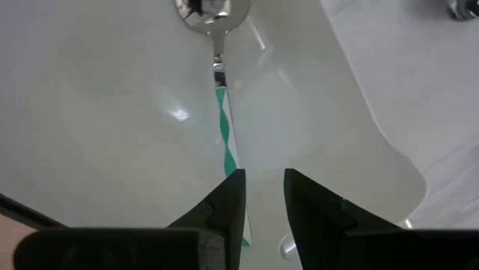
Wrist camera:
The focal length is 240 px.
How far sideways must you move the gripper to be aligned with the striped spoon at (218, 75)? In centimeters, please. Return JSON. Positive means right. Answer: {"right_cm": -2.5}
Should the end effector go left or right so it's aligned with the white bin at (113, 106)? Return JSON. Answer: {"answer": "left"}
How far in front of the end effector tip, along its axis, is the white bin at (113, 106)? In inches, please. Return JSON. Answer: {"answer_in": 2.1}
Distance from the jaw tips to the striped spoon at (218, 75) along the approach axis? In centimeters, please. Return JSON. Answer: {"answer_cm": 6.7}
